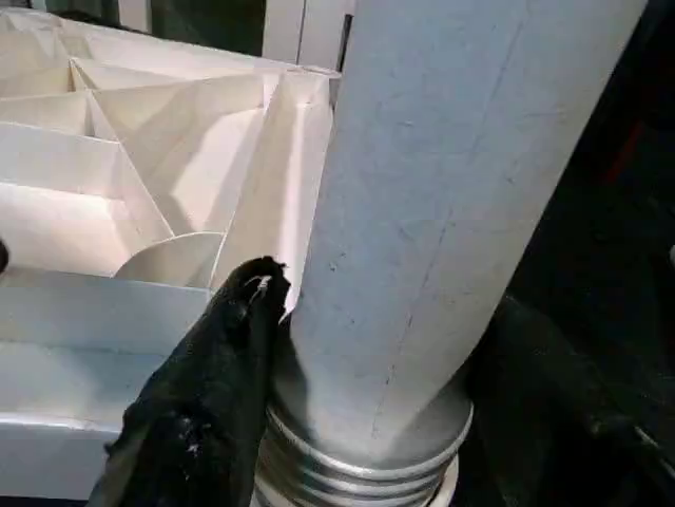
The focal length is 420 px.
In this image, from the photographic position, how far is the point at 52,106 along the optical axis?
10.83 inches

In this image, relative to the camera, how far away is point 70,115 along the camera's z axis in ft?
0.924

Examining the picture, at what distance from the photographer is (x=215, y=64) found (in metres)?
0.444

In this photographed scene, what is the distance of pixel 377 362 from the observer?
0.072m

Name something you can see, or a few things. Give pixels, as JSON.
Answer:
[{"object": "ribbed collar", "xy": [364, 488]}]

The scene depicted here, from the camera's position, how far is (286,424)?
0.082 metres

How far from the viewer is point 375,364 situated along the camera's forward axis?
73 millimetres

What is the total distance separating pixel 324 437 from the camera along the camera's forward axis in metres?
0.079
